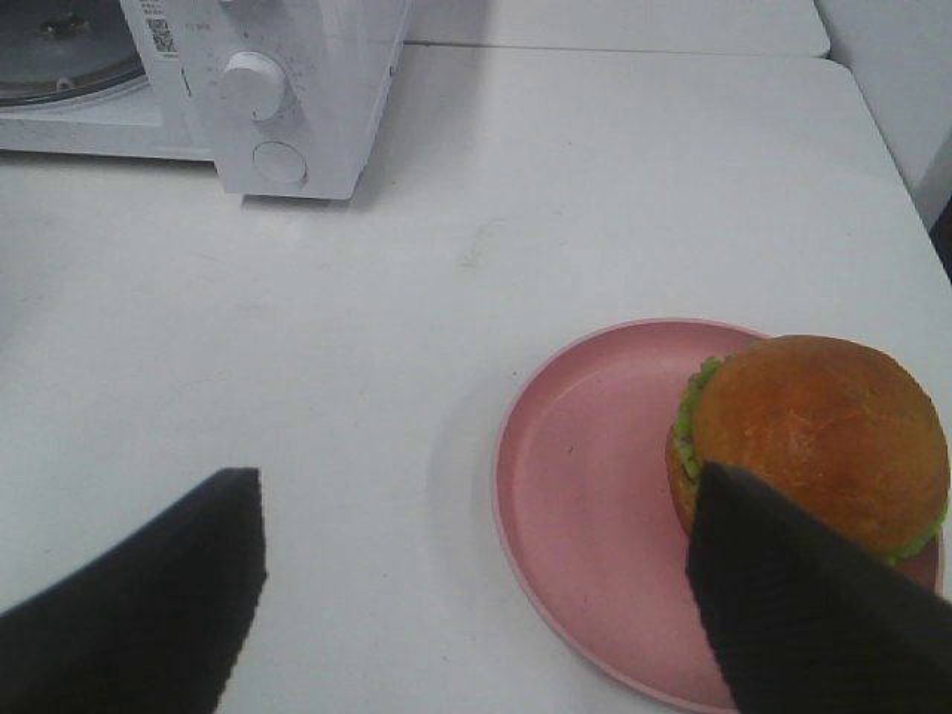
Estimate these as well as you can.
1. To get the tool pointing straight at the pink plate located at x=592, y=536, which way do I go and by how much, in inches? Return JSON. Count right and down as positive.
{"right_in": 2.4, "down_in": 6.1}
2. From the fingertips, how far forward (along the gripper axis) is the round button located at x=253, y=78, in inches? Return JSON.
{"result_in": 14.3}
3. fingertips to the pink plate, forward component along the tool axis only, in inches? Return JSON.
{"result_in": 8.1}
4. Do we move right or left to line up with the burger? Return JSON.
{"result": "right"}
5. How much more must the gripper move forward for its fingers to be level with the burger, in inches? Return JSON.
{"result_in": 6.1}
6. What lateral offset do the fingertips have to make up to be aligned with the round button located at x=253, y=78, in inches? Return JSON. Use signs: + is right.
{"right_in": -4.8}
